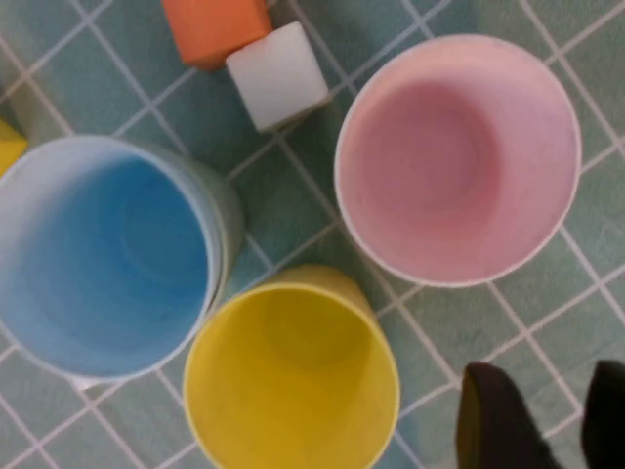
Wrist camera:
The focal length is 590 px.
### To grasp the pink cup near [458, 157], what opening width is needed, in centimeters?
7.8 cm

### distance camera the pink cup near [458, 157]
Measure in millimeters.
257 mm

